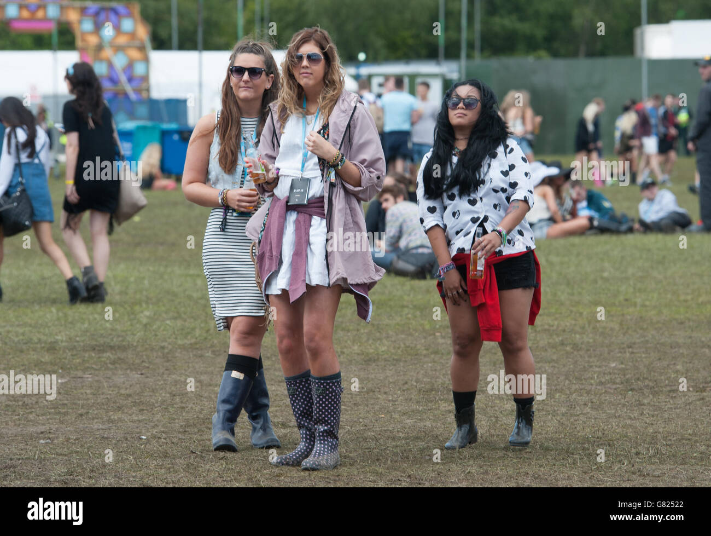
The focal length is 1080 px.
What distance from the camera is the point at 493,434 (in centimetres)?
532

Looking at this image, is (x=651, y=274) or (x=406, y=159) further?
(x=406, y=159)

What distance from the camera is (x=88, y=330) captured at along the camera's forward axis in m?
8.31

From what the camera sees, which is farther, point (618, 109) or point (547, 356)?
point (618, 109)

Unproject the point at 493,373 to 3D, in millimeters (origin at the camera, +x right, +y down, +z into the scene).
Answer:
(875, 672, 6887)

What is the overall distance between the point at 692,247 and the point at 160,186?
13898 mm

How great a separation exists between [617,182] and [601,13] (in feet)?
140

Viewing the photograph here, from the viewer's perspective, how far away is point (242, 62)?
15.9 feet

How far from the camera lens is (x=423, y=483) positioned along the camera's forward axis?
4.37 meters

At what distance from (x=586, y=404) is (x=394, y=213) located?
583cm

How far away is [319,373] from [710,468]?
169cm

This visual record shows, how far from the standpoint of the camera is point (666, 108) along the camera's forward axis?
2902cm

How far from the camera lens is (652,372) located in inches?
267

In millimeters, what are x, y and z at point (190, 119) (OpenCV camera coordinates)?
(-5077, -4565, 33219)

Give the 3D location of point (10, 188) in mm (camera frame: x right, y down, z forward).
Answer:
(-3029, -695, 9492)

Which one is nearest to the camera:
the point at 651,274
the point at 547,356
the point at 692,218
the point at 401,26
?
the point at 547,356

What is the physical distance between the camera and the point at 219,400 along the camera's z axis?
5020 millimetres

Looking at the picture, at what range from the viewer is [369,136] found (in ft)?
15.1

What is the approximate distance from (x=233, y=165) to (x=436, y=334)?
12.0 ft

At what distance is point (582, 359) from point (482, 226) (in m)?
2.62

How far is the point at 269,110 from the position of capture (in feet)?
15.7

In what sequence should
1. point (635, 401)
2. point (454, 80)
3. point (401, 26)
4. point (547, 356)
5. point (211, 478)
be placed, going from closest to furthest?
point (211, 478) < point (635, 401) < point (547, 356) < point (454, 80) < point (401, 26)

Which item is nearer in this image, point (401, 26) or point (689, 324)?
point (689, 324)
